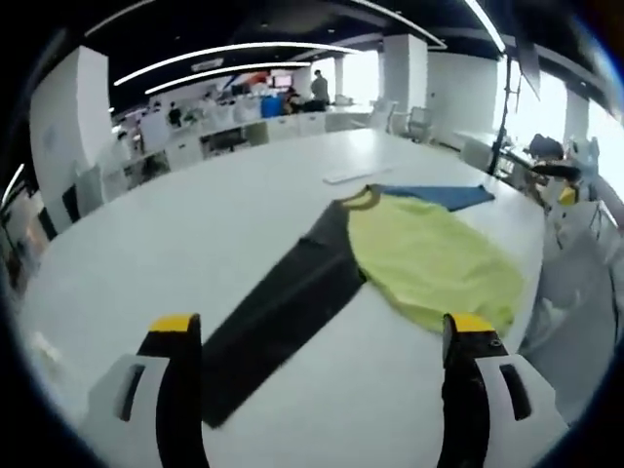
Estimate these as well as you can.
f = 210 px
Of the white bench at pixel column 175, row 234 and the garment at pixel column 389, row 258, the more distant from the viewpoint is the white bench.
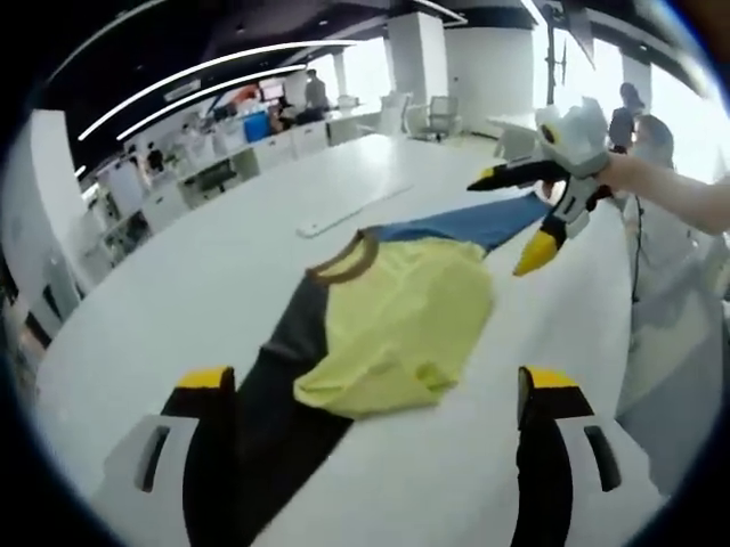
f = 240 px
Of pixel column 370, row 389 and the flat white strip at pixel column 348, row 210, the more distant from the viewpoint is the flat white strip at pixel column 348, row 210.
